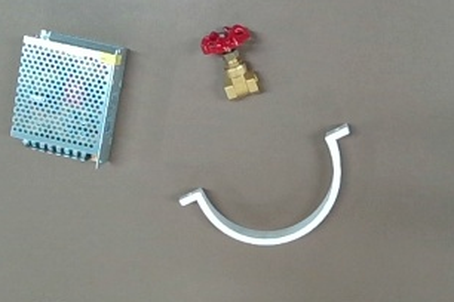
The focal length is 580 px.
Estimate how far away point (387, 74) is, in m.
0.614
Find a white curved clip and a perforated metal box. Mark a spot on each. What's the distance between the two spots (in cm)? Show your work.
White curved clip: at (258, 237), depth ≈ 63.0 cm
Perforated metal box: at (70, 74), depth ≈ 59.5 cm
Offset across the image ≈ 26.2 cm
Depth offset = 63.0 - 59.5 = 3.5 cm
Distance = √(offset across the image² + depth offset²) = √(26.2² + 3.5²) = 26.4 cm
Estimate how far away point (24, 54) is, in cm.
59.3
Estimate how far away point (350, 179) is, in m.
0.633
